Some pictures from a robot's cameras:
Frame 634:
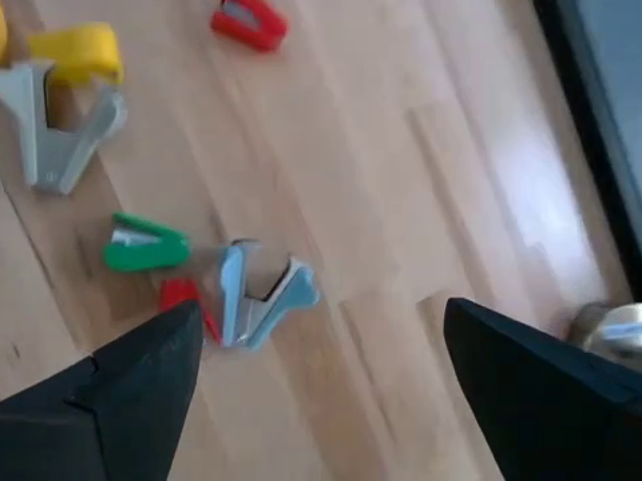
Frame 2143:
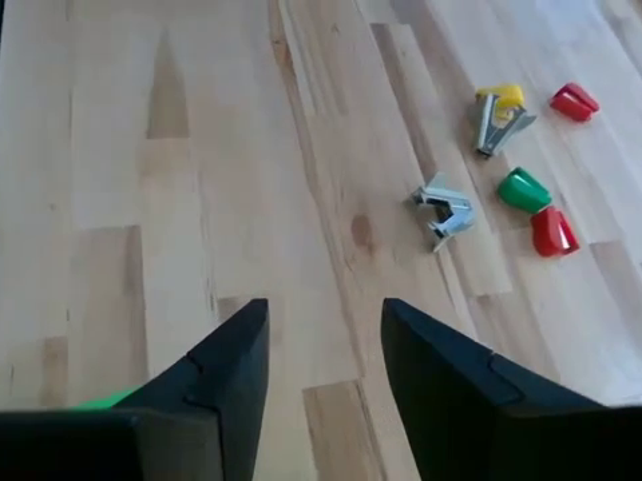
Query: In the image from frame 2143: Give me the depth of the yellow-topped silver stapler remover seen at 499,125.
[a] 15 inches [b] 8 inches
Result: [a] 15 inches
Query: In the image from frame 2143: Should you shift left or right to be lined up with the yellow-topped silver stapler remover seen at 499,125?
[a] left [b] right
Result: [b] right
